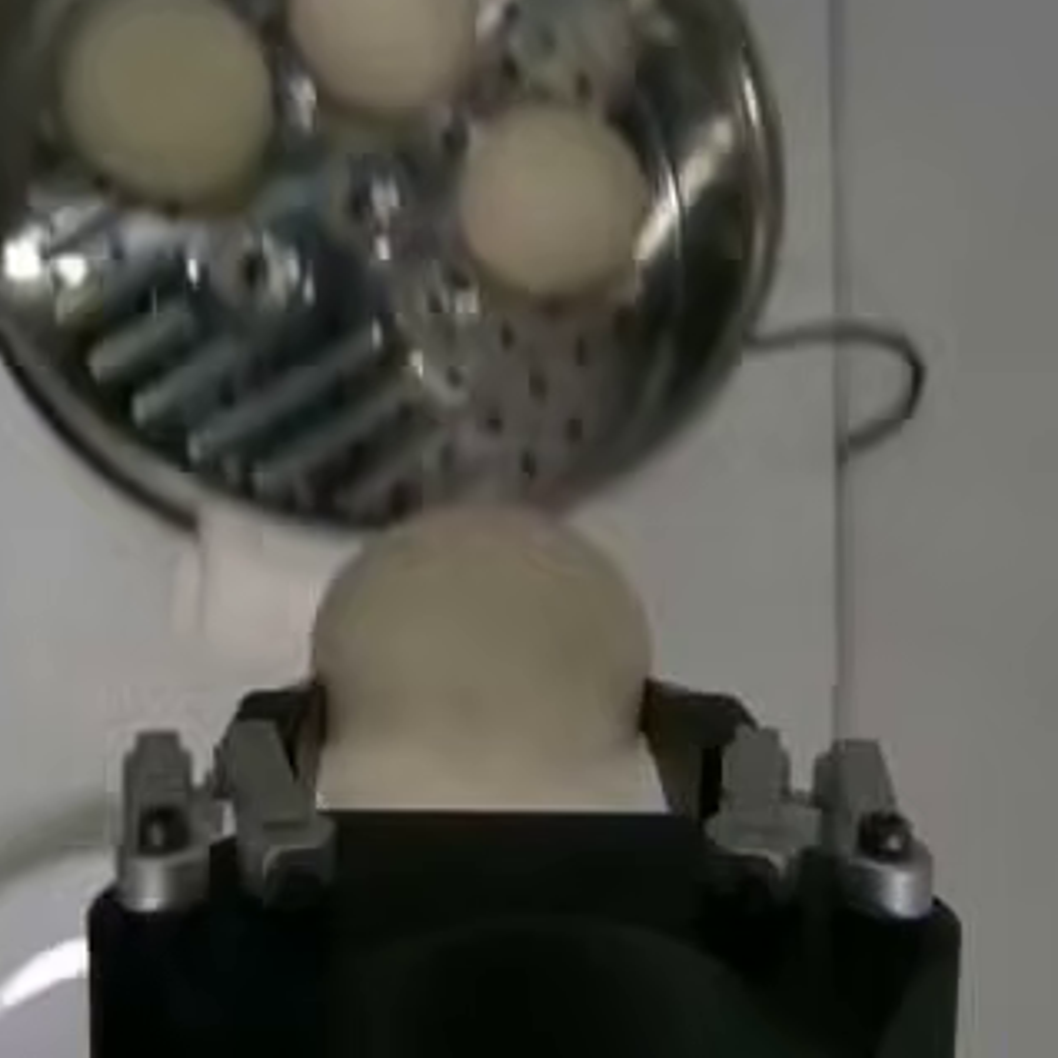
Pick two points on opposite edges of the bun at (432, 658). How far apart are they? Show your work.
Real size ≈ 7.0 cm
Opposite edges: (314, 658), (650, 658)
Size in pixels = 650 - 314 = 336 px
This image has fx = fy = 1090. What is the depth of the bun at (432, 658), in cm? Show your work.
Depth = focal length × real size / size in pixels = 1090 × 7.0 / 336 = 22.7 cm
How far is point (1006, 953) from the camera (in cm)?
57.5
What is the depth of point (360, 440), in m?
0.41
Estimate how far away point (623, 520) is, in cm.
58.5
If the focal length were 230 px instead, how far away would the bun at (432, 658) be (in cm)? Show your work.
Depth = focal length × real size / size in pixels = 230 × 7.0 / 336 = 4.8 cm
